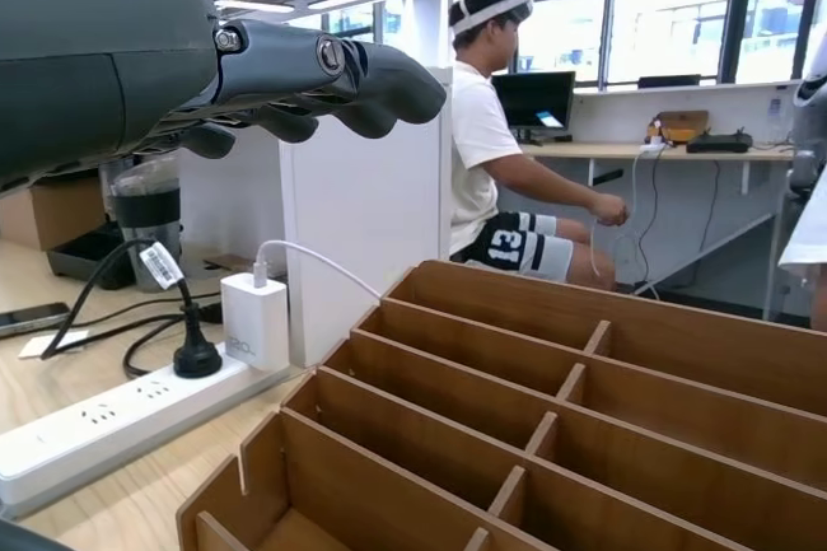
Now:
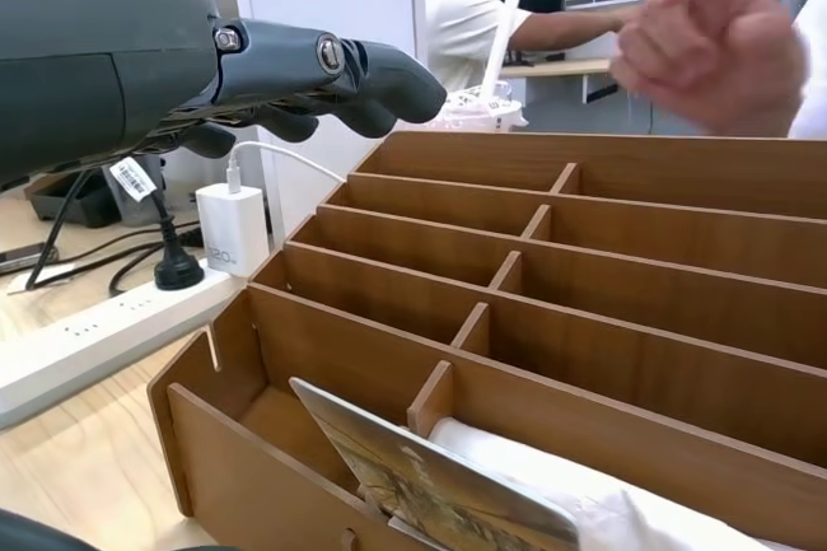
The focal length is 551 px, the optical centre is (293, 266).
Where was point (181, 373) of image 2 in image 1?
[209, 499]
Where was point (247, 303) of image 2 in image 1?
[280, 431]
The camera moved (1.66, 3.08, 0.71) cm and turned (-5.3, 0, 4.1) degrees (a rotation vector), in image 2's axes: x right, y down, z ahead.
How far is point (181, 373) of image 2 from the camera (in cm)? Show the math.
In image 1: (209, 499)
Lens distortion: small
Without the rotation = (209, 499) rotated by (5.3, 0, -4.1) degrees = (226, 446)
Shift in y = 446 − 373 = 73 px
Pixels from centre = 446 − 266 = 180 px
Depth = (focal length × move down − pixels from centre × move ahead) / shift = (551 × 3.08 − 180 × 0.71) / 73 = (1697.08 − 127.8) / 73 = 1569.28 / 73 = 21.5 cm
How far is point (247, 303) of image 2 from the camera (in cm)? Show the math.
In image 1: (280, 431)
Lens distortion: small
Without the rotation = (280, 431) rotated by (5.3, 0, -4.1) degrees = (290, 377)
Shift in y = 377 − 303 = 74 px
Pixels from centre = 377 − 266 = 111 px
Depth = (focal length × move down − pixels from centre × move ahead) / shift = (551 × 3.08 − 111 × 0.71) / 74 = (1697.08 − 78.81) / 74 = 1618.27 / 74 = 21.9 cm
